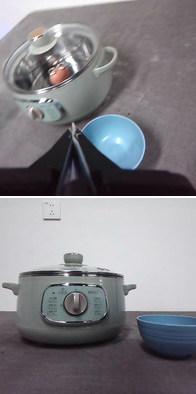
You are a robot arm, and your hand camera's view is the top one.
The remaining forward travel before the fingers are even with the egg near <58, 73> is 33.3 centimeters.
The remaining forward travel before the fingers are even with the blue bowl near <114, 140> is 20.0 centimeters.
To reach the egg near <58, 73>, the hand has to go left.
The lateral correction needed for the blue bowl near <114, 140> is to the right.
